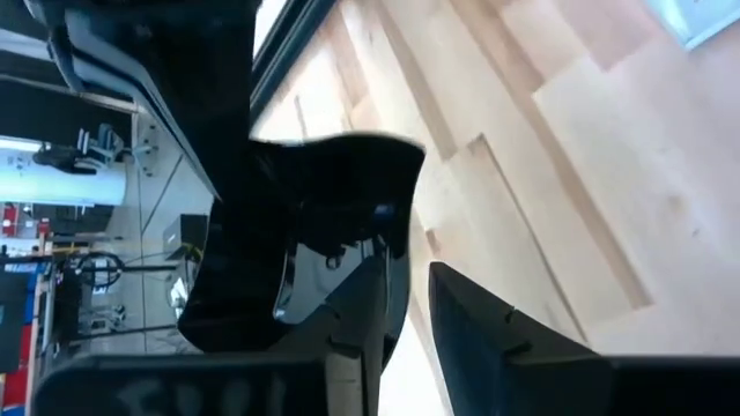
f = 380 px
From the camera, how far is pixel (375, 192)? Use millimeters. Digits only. 148
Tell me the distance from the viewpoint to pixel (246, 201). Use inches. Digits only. 6.2
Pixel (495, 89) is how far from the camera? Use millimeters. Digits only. 289
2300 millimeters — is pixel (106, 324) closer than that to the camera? no
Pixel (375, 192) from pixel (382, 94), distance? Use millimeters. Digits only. 264
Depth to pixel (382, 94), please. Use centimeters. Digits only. 38.6
